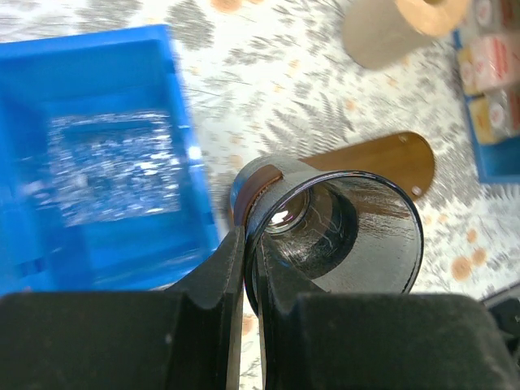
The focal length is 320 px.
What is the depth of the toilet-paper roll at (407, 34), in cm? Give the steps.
Real size ≈ 12.4 cm
Opposite edges: (343, 34), (446, 34)
Size in the image = 446 - 343 = 103 px
Distance = focal length × real size / size in the image = 320 × 12.4 / 103 = 38.5 cm
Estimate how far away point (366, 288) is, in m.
0.16
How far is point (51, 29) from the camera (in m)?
0.34
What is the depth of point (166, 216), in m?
0.38
